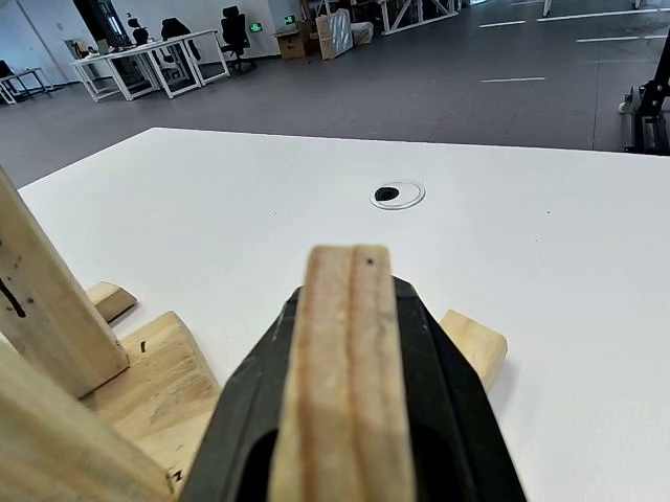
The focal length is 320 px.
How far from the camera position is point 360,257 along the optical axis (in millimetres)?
67

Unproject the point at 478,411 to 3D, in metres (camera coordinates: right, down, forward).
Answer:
(0.022, 0.024, 0.053)

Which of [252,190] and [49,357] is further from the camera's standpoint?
[252,190]

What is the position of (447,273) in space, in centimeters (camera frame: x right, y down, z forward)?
(7.8, 0.6, 24.9)

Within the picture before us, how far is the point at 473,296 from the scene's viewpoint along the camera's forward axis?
22.9 cm

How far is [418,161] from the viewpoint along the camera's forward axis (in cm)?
38.5

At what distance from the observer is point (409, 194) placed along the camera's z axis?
33.8cm

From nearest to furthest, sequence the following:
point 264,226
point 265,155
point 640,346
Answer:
point 640,346
point 264,226
point 265,155

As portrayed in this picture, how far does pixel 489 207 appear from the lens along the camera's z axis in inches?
11.71

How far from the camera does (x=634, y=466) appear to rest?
0.474ft

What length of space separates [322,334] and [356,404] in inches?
0.51

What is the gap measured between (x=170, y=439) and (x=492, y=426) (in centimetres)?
18.4

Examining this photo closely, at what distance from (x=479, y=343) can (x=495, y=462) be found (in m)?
0.138

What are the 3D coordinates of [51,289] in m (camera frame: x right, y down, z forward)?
(-0.164, 0.013, 0.176)

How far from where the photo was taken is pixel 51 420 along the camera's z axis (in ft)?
0.334

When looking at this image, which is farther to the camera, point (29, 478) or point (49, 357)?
point (49, 357)

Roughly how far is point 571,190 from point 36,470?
38.3cm

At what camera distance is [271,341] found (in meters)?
0.064

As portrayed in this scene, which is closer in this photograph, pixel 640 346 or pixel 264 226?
pixel 640 346

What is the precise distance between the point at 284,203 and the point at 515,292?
263 mm

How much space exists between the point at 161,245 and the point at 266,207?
12.3 centimetres

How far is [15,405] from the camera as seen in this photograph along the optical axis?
0.303 feet

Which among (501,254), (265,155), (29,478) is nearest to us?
(29,478)
